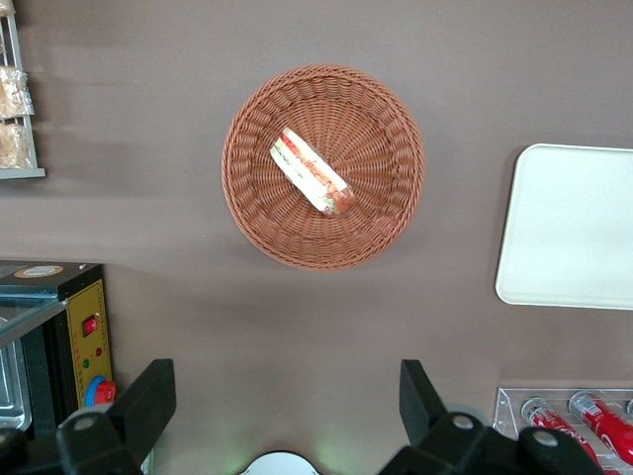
Which one could be packed into the other's tight-fitting case, the basket near <247, 198> or the sandwich?
The sandwich
For the sentence 'the basket near <247, 198> is ___ than the sandwich', which word would give a correct statement, smaller or bigger?
Bigger
